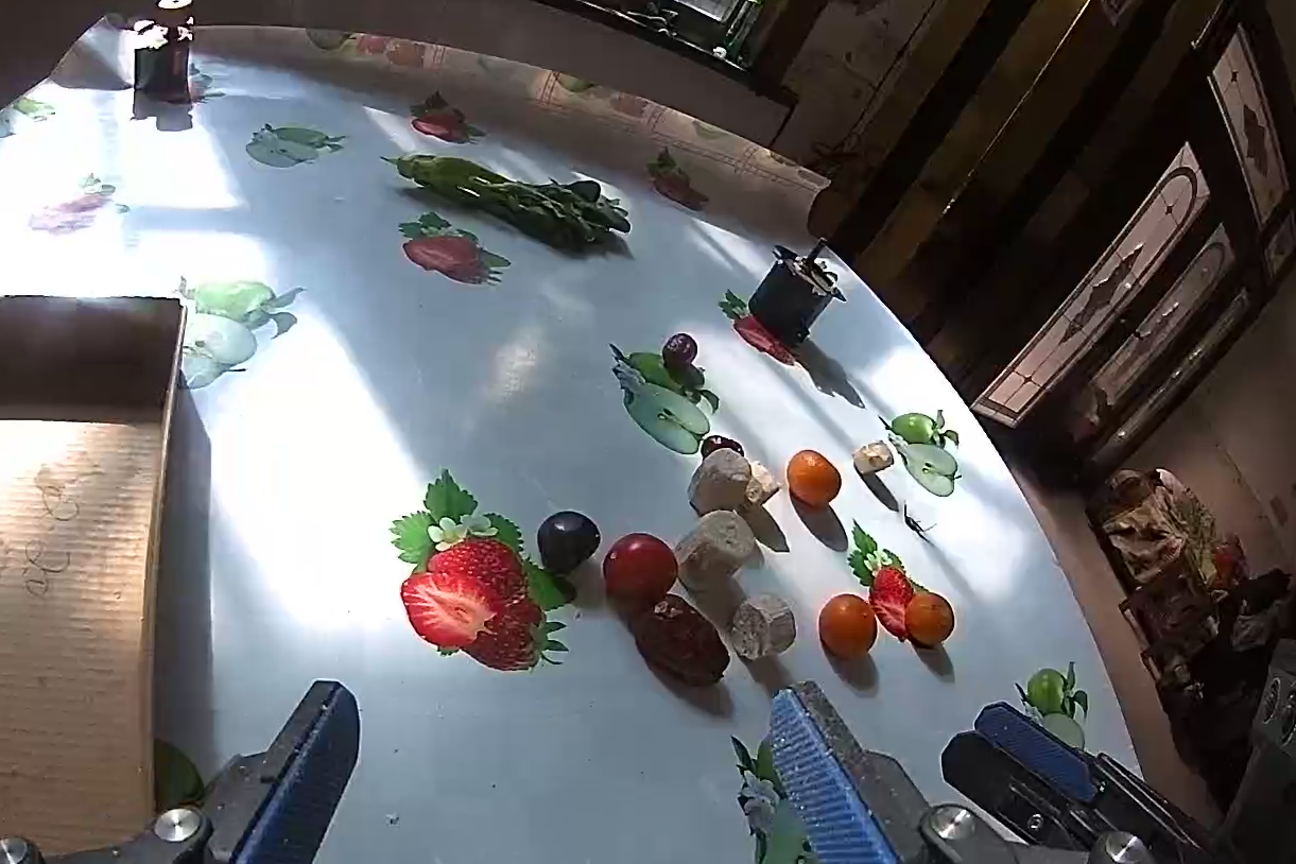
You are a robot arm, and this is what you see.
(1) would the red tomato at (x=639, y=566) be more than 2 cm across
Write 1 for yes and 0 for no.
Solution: 1
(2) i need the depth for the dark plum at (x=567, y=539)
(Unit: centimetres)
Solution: 27.3 cm
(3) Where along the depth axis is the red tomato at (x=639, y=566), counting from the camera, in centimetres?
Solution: 27.1 cm
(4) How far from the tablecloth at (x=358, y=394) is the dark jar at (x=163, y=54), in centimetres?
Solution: 46.5 cm
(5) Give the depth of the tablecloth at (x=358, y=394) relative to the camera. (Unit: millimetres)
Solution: 298 mm
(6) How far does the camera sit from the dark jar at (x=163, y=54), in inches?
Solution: 15.8 in
